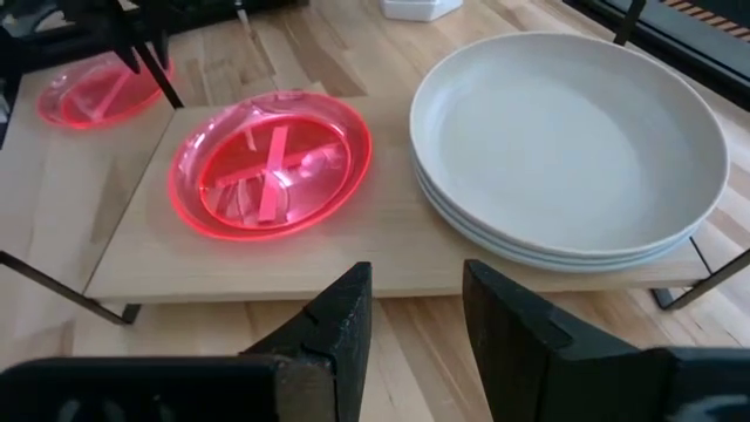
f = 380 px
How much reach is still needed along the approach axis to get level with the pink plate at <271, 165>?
206 mm
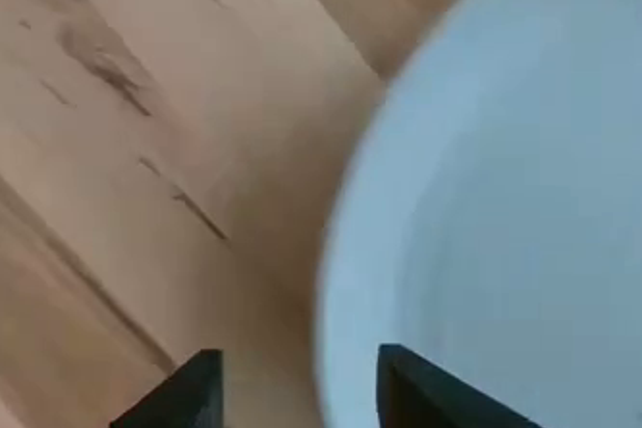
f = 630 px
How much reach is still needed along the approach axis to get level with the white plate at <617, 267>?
63 mm
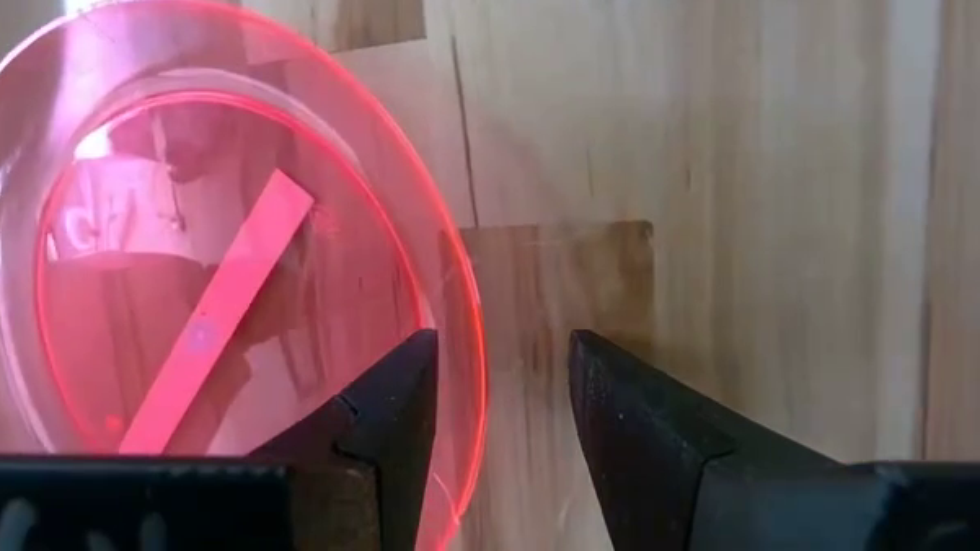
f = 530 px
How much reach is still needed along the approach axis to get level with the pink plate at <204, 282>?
33 mm
